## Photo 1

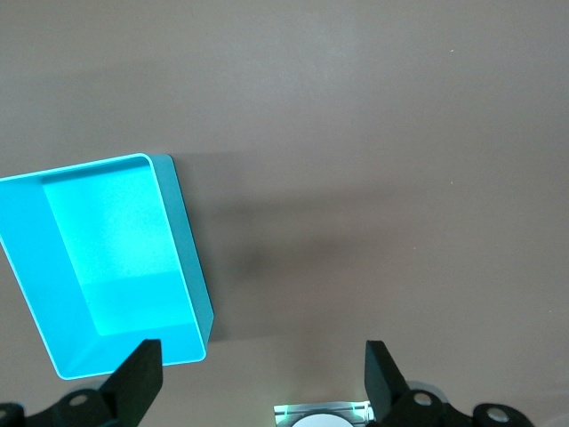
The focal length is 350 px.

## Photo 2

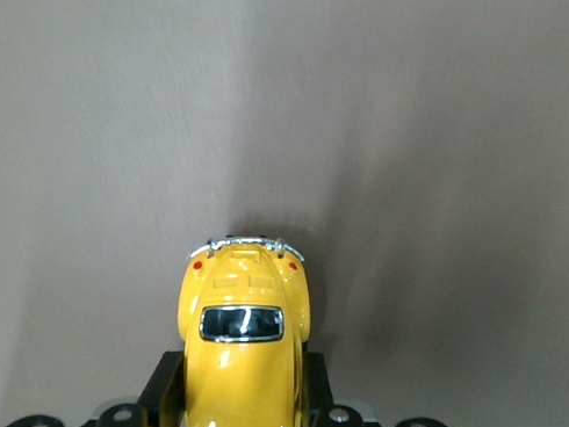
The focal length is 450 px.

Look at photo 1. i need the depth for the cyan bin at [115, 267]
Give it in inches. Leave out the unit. 23.1
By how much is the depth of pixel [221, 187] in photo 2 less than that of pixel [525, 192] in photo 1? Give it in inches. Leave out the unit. 14.5
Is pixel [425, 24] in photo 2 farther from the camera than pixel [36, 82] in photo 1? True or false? False.
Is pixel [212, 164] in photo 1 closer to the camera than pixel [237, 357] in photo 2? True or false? False.
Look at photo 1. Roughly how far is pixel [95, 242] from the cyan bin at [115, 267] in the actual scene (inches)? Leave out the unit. 2.0
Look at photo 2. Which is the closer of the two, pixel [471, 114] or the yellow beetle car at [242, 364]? yellow beetle car at [242, 364]
